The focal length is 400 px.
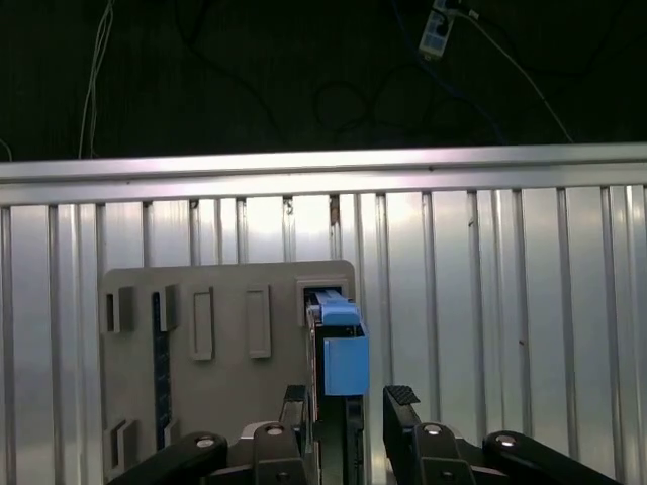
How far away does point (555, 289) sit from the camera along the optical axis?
0.349 meters

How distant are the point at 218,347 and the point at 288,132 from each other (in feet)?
3.156

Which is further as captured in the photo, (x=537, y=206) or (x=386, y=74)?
(x=386, y=74)

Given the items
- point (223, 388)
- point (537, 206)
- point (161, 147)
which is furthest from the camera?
point (161, 147)

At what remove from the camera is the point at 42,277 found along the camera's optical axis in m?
0.335

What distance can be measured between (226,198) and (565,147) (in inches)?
11.75

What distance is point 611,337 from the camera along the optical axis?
34.9cm

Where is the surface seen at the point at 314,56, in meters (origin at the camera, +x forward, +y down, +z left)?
(1.191, -0.575, 0.021)

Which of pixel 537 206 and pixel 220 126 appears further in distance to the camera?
pixel 220 126

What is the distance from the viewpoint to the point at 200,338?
321 mm

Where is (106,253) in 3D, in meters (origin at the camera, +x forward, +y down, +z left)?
(0.338, 0.004, 0.183)

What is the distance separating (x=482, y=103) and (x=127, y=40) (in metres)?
1.083

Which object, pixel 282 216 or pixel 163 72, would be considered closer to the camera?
pixel 282 216

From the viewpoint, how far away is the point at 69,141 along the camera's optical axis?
1.182 metres

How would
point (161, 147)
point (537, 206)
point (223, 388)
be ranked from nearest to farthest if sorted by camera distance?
point (223, 388), point (537, 206), point (161, 147)

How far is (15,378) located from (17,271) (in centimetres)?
9.0

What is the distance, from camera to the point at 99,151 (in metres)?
1.183

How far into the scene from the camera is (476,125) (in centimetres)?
120.4

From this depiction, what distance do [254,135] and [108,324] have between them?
966mm

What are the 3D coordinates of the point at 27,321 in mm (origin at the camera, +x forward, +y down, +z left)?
(334, 62, 248)

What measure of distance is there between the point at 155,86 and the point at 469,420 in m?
1.224

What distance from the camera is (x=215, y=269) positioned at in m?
0.331

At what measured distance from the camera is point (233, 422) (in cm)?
32.7
